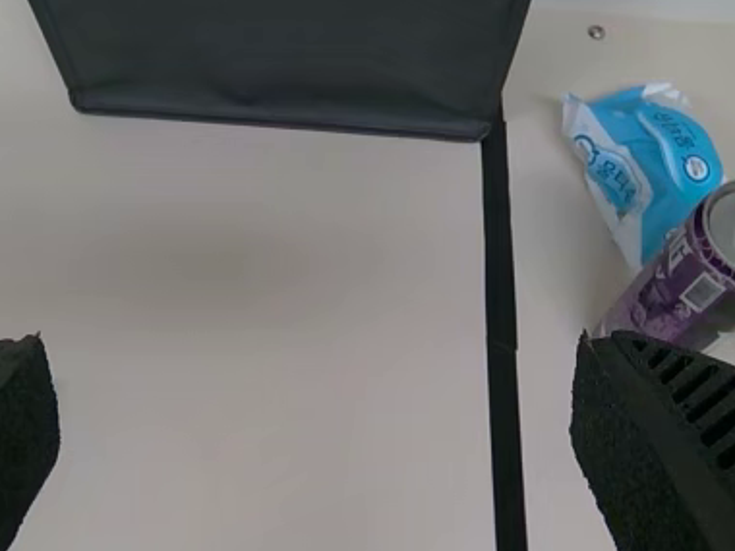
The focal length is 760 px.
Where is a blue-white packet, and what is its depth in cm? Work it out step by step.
Pixel: (652, 163)
Edges: (590, 188), (703, 131)
Span in the image = √((703 − 590)² + (188 − 131)²) = 127 px
True span ≈ 7.8 cm
Depth = focal length × true span ÷ span in the image = 760 × 7.8 ÷ 127 = 46.7 cm
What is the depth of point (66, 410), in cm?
43.2
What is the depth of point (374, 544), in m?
0.41
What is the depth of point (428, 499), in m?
0.43
